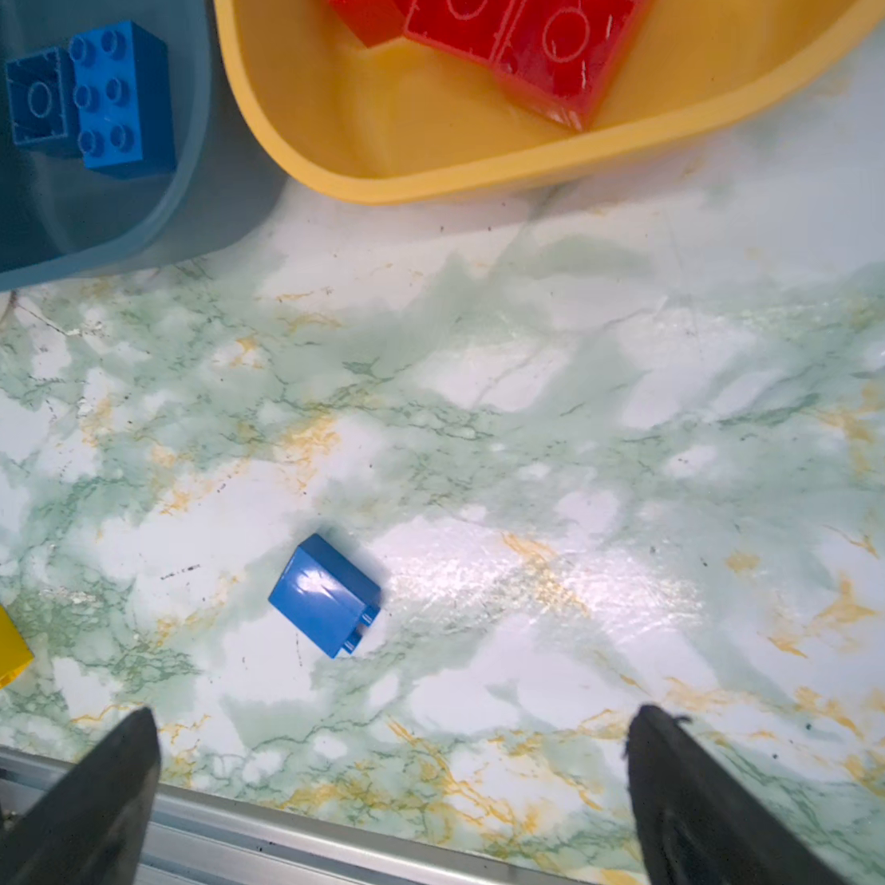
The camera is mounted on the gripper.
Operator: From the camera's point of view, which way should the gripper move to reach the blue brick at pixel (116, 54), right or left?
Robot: left
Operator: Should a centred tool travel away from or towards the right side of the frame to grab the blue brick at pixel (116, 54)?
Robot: away from
